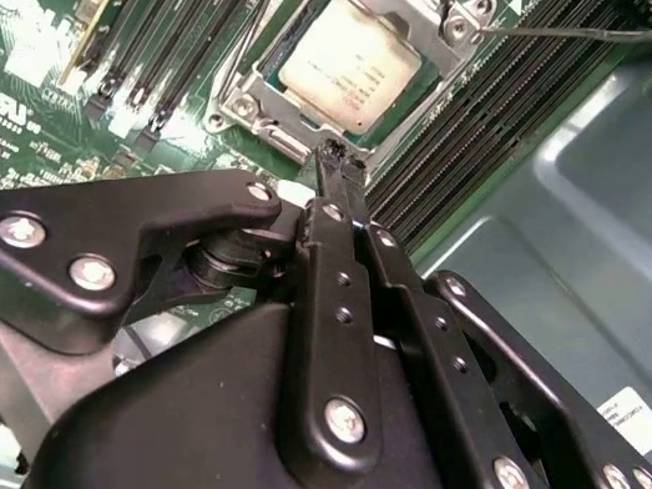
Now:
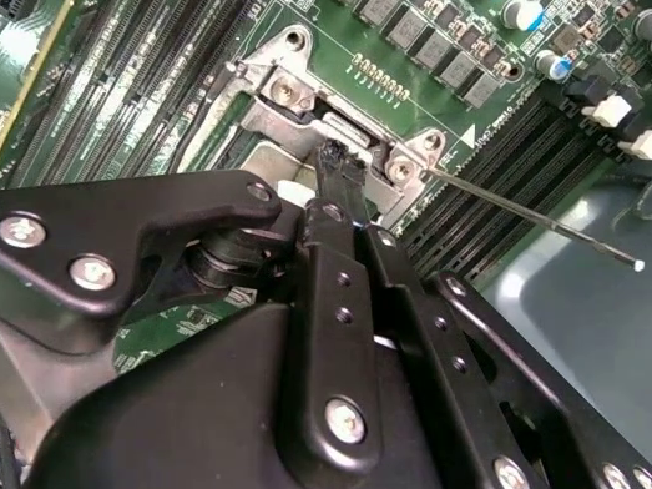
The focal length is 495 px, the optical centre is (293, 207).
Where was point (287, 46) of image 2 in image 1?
out of view
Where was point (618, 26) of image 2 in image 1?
out of view
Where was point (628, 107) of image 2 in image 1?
out of view
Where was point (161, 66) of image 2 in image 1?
out of view
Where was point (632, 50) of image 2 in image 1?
out of view
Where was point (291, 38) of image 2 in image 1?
out of view
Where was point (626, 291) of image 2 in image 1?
out of view
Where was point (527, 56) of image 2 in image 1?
out of view
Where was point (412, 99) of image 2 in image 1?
out of view
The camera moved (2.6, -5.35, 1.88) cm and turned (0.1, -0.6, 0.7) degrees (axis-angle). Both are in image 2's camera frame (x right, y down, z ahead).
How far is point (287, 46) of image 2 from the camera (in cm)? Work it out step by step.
Same point in image 1: out of view, so can't triangulate
Estimated depth ≈ 14.3 cm
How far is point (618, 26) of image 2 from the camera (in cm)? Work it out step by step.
Same point in image 1: out of view, so can't triangulate
Estimated depth ≈ 14.9 cm
